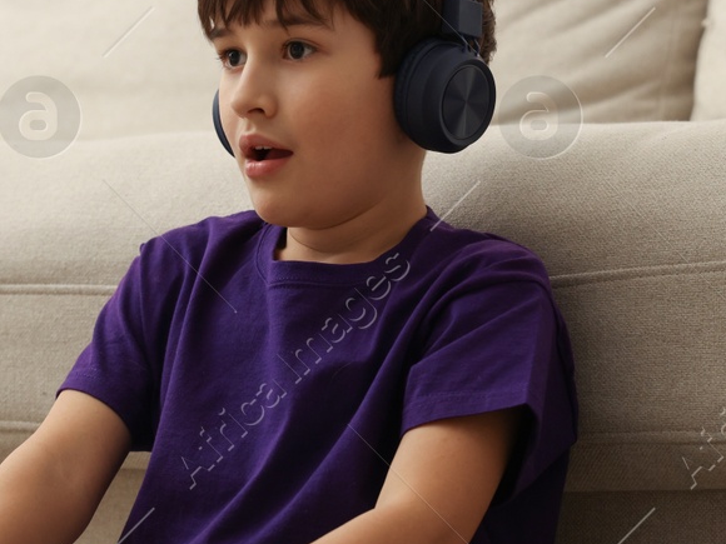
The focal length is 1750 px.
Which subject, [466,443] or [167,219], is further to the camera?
[167,219]

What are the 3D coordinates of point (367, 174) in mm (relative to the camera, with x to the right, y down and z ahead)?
(2, -56, 1006)

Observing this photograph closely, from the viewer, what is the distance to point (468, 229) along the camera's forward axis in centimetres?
108

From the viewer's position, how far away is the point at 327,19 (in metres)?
0.99

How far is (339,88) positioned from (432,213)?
0.12 m

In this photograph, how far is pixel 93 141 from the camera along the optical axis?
129 cm

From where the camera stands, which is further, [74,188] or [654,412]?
[74,188]

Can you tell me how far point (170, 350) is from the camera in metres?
1.05

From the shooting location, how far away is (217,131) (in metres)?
1.11

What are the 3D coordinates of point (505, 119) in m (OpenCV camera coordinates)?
(0.13, -0.14, 1.63)

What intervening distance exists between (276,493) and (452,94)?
0.24 meters

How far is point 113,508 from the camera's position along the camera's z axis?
1.16m

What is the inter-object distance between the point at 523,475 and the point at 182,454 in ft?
0.71

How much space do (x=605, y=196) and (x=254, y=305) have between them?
0.72ft

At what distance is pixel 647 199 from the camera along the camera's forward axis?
1037 mm

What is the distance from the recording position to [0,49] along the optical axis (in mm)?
1864

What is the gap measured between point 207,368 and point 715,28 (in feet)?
2.59

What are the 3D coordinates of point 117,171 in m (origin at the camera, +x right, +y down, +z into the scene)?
(-0.17, -0.07, 1.21)

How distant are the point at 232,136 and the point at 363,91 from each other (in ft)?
0.27

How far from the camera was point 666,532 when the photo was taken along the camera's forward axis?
3.40 ft
